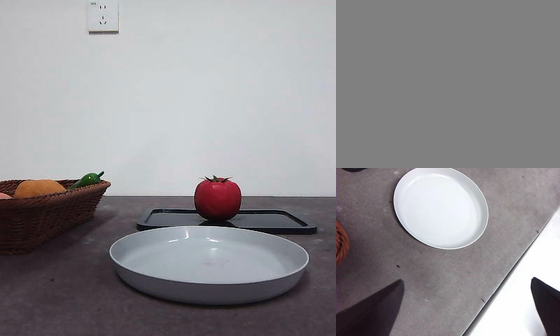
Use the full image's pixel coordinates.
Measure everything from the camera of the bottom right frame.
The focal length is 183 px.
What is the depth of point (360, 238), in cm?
29.8
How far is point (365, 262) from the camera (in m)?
0.288
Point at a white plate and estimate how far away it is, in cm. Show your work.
Pixel: (440, 206)
Endpoints: (396, 186), (486, 228)
Size in the image = sqrt((486 - 396)^2 + (228 - 186)^2) = 99 px
Actual size: about 18.8 cm
Distance from the camera = focal length * actual size / size in the image = 183 * 18.8 / 99 = 34.8 cm
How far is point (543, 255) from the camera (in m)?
0.421
